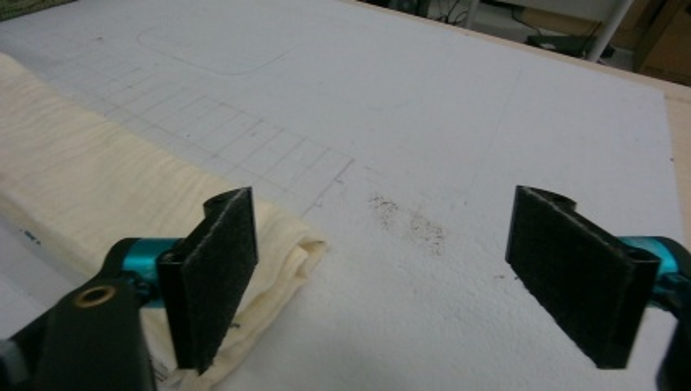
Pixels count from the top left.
The estimated depth of the spot at (x=546, y=35) from the camera is 211.3 centimeters.
Of the spot at (x=600, y=93) and the spot at (x=28, y=320), the camera is farther from the spot at (x=600, y=93).
The spot at (x=378, y=302) has a depth from the camera of 16.6 centimeters.
Between the spot at (x=607, y=354) and the spot at (x=333, y=334), the one that comes first in depth is the spot at (x=607, y=354).
The z-distance from the camera to the spot at (x=264, y=39) is 35.8 centimeters.
